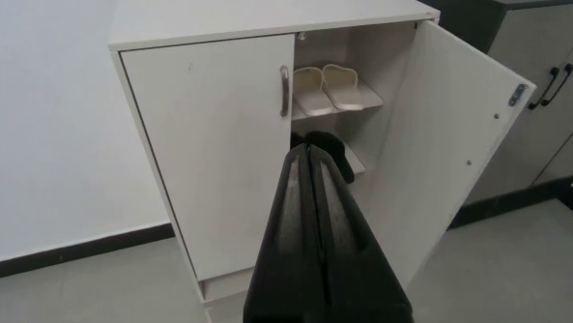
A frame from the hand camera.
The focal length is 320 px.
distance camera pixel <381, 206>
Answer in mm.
826 mm
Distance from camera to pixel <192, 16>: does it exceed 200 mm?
yep
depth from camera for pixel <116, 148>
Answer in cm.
80.9 cm
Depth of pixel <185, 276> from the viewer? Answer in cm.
98.7 cm
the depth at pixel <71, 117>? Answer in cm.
72.4 cm
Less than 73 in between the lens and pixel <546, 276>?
yep
